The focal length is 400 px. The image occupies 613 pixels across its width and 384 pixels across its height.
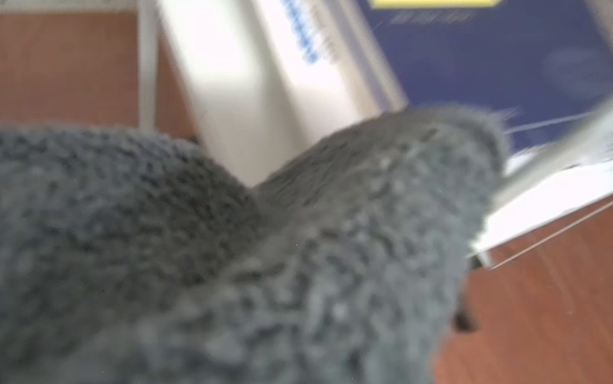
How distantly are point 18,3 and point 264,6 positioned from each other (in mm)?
347

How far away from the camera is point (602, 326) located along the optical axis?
44.7 centimetres

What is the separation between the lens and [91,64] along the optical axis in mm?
363

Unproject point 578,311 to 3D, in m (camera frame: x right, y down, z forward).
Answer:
(0.285, 0.117, 0.444)

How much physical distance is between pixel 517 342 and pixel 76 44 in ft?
1.622

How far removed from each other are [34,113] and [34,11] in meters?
0.113

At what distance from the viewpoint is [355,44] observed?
6.97 inches

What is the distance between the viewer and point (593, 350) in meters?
0.428

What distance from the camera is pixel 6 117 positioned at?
0.316 m

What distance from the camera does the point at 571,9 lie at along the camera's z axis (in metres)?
0.243

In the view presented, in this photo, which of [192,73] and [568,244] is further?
[568,244]

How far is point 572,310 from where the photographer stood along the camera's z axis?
1.453 ft

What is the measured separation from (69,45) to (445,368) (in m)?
0.436

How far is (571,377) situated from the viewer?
40.4 centimetres

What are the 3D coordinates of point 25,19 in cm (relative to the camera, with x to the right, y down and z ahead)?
(-26.3, -15.0, 36.1)

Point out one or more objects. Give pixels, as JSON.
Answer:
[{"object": "cloth", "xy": [120, 323]}]

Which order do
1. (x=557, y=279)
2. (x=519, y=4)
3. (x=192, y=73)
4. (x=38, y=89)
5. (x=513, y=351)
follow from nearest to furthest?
1. (x=192, y=73)
2. (x=519, y=4)
3. (x=38, y=89)
4. (x=513, y=351)
5. (x=557, y=279)

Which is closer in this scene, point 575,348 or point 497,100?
point 497,100
